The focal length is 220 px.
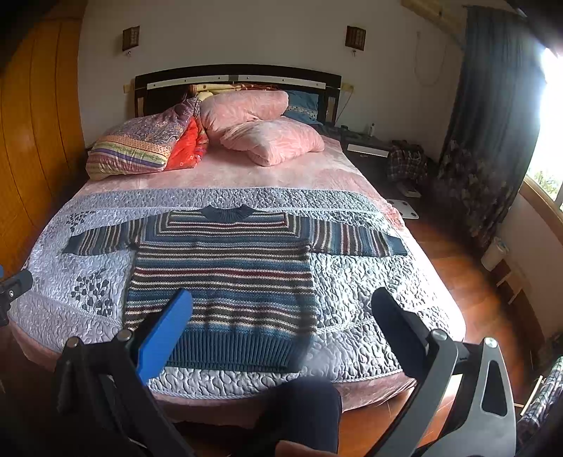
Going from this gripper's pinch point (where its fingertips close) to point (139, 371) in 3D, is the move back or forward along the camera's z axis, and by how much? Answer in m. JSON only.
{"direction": "back", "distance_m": 0.079}

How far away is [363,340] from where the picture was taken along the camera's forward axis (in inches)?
17.24

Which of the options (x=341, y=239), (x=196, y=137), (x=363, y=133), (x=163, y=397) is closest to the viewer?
(x=163, y=397)

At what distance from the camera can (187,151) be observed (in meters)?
0.999

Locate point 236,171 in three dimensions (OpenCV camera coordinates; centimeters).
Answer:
(-23.0, -29.4, 102.9)

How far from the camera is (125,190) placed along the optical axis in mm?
811

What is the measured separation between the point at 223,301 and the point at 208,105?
3.518ft

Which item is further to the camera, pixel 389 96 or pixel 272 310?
pixel 389 96

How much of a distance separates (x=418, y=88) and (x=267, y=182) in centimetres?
216.5

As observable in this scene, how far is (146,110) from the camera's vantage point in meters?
1.484

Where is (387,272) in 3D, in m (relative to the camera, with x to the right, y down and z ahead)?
(0.335, 0.133, 0.625)

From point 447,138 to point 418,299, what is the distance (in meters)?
2.362

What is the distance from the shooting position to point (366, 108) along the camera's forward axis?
1.810 m

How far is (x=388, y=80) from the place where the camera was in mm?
1605

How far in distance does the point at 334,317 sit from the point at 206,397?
13.87 inches

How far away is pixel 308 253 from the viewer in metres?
0.626

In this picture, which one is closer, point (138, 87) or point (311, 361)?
point (311, 361)

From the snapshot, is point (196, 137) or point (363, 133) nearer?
point (196, 137)

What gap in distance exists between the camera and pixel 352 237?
730mm

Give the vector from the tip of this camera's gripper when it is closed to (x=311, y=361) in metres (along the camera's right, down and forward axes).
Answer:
(0.060, 0.240, 0.264)

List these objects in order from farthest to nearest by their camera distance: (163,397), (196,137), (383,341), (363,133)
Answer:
(363,133) → (196,137) → (383,341) → (163,397)

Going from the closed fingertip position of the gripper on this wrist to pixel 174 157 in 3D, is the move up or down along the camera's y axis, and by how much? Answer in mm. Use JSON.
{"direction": "up", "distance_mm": 403}

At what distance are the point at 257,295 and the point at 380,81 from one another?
7.354ft

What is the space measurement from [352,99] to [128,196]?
202.2 cm

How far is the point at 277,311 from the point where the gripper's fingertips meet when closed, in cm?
38.5

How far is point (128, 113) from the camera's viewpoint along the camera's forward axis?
149.2cm

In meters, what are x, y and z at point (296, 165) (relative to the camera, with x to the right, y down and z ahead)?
(0.078, -0.356, 1.148)
